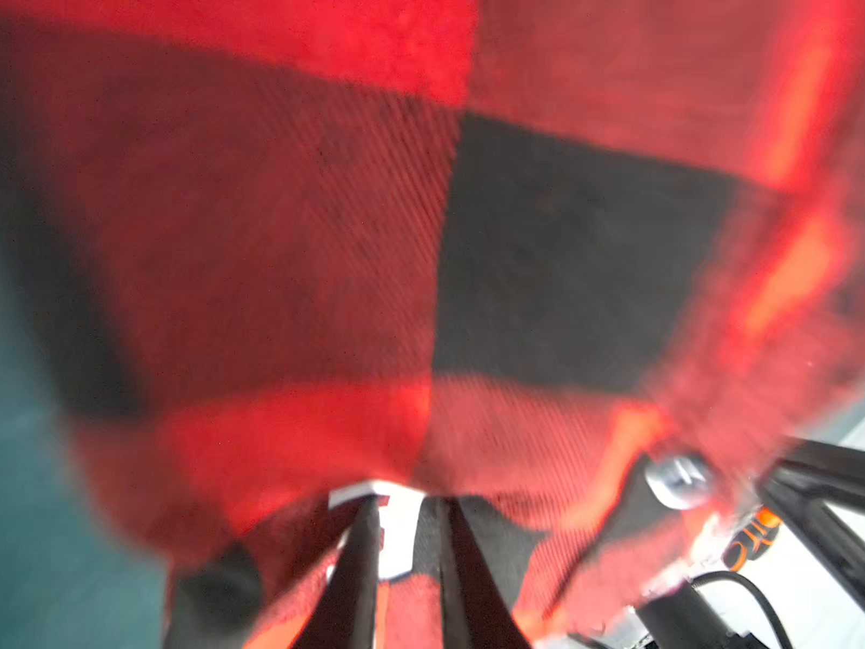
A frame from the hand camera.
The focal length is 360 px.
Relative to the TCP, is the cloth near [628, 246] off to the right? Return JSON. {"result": true}
